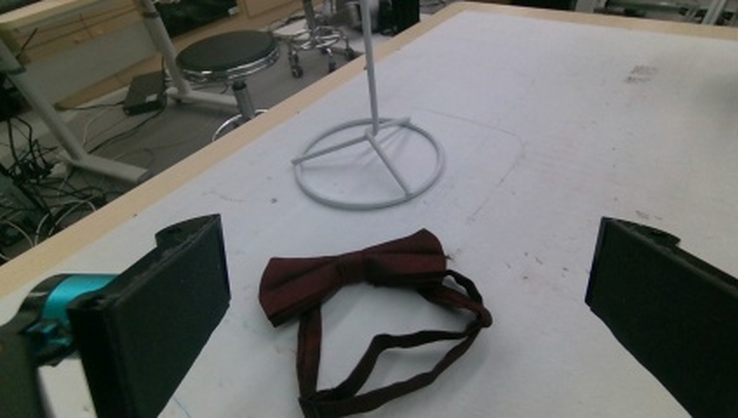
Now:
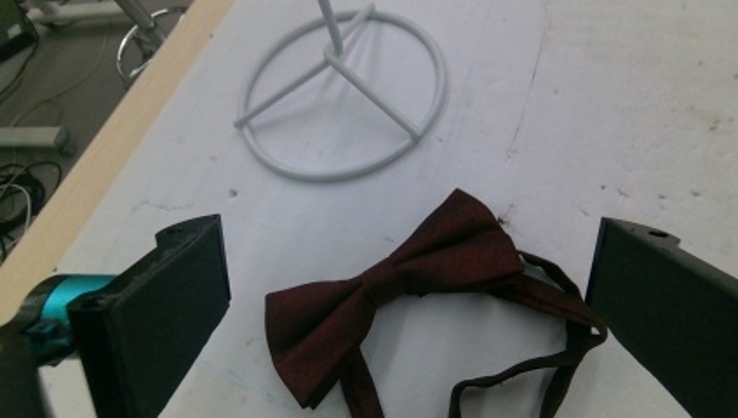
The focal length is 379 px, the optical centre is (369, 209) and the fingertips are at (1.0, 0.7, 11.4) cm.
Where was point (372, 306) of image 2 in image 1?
[340, 279]
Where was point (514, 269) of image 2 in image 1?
[441, 269]
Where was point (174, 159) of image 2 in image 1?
[243, 172]
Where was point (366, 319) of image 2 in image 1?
[333, 286]
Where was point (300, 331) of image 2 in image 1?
[285, 278]
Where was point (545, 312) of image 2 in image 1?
[456, 309]
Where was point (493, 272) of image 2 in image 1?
[426, 269]
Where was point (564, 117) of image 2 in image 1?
[514, 208]
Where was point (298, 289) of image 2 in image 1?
[294, 258]
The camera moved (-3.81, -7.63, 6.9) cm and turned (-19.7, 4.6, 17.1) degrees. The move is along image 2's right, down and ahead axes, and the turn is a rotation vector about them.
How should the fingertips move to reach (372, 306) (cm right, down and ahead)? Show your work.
In image 1: (340, 279)
Lens distortion: small
Without the rotation = (340, 279) rotated by (19.7, -4.6, -17.1) degrees = (312, 159)
Disparity in y = 159 - 306 = -147 px
Pixels from centre = 159 - 209 = -50 px
Depth = (focal length · move down - pixels from centre · move ahead) / disparity = (379 · (-7.63) - (-50) · 6.9) / (-147) = (-2891.77 - (-345)) / (-147) = -2546.77 / (-147) = 17.3 cm
Right of the camera = (x - centre x) · depth / focal length = (372 - 369) · 17.3 / 379 = 0.1 cm
Down from the camera = (y - centre y) · depth / focal length = (306 - 209) · 17.3 / 379 = 4.4 cm
Offset = (right, down, depth) - fingertips = (0.1, 4.4, 17.3) - (1.0, 0.7, 11.4) = (-0.9, 3.7, 5.9) cm
Would the fingertips close on that exact spot? no
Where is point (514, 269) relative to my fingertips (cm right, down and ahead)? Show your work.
In image 1: (441, 269)
Lens distortion: small
Without the rotation = (441, 269) rotated by (19.7, -4.6, -17.1) degrees = (406, 120)
Disparity in y = 120 - 269 = -149 px
Pixels from centre = 120 - 209 = -89 px
Depth = (focal length · move down - pixels from centre · move ahead) / disparity = (379 · (-7.63) - (-89) · 6.9) / (-149) = (-2891.77 - (-614.1)) / (-149) = -2277.67 / (-149) = 15.3 cm
Right of the camera = (x - centre x) · depth / focal length = (514 - 369) · 15.3 / 379 = 5.9 cm
Down from the camera = (y - centre y) · depth / focal length = (269 - 209) · 15.3 / 379 = 2.4 cm
Offset = (right, down, depth) - fingertips = (5.9, 2.4, 15.3) - (1.0, 0.7, 11.4) = (4.9, 1.7, 3.9) cm
Would the fingertips close on that exact spot? no
